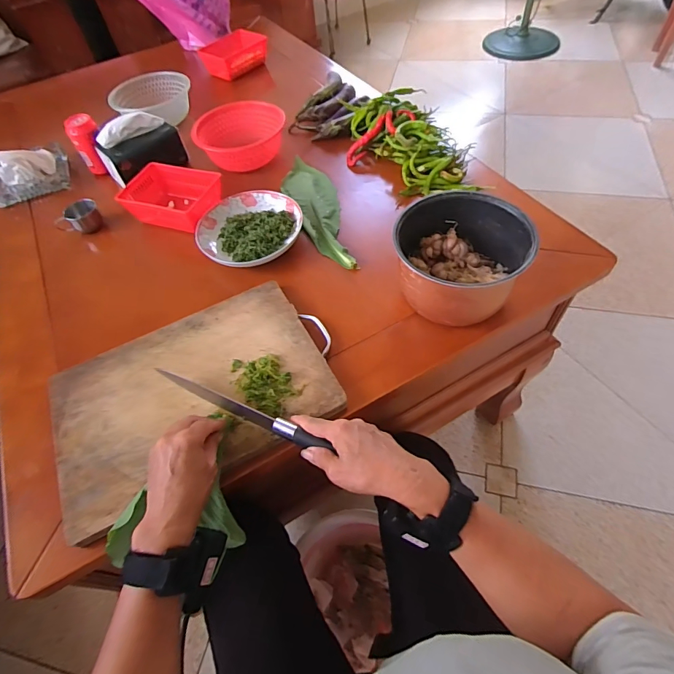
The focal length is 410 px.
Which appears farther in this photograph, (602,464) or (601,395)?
(601,395)

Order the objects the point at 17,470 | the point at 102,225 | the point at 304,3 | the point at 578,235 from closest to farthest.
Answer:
1. the point at 17,470
2. the point at 578,235
3. the point at 102,225
4. the point at 304,3

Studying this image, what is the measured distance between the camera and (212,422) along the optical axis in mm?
441

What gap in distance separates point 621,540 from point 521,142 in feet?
4.880

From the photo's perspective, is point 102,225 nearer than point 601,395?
Yes

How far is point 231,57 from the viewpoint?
1029 mm

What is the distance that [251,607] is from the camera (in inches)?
20.01

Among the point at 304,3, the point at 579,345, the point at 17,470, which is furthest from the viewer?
the point at 304,3

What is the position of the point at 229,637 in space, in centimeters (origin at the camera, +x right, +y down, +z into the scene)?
(-12.6, 35.3, 48.4)

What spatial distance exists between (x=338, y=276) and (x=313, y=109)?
458mm

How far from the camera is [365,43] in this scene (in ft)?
7.627

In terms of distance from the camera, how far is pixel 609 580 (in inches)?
33.26

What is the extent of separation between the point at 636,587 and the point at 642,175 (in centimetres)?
138.0

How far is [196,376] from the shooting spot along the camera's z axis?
1.720 feet

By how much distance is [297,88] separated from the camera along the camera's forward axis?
1.130m

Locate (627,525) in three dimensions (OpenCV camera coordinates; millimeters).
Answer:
(620, 402, 879)

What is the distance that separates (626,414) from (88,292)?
3.864 ft

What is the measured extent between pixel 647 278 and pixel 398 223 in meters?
1.138

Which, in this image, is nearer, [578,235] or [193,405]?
[193,405]

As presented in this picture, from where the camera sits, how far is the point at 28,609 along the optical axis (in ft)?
2.739

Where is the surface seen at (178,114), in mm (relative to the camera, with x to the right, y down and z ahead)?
(-359, -503, 934)

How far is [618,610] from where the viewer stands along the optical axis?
0.314 meters

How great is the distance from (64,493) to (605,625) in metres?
0.514
